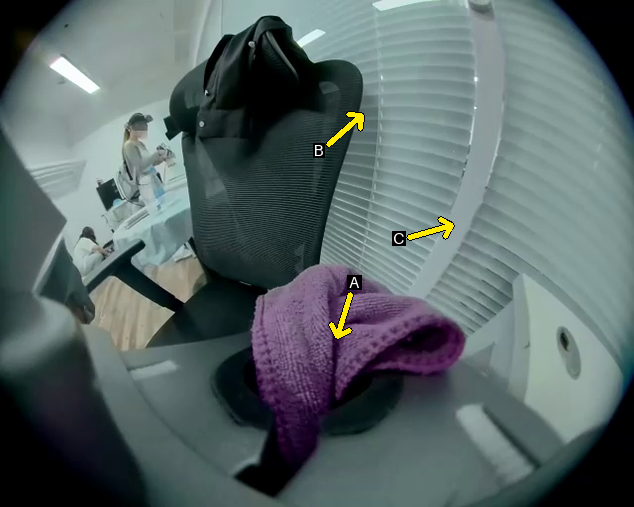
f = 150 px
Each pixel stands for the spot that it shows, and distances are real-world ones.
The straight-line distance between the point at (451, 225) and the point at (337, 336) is 24.2 cm.
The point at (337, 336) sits 6.3 cm from the camera.
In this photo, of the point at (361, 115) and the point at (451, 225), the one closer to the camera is the point at (451, 225).
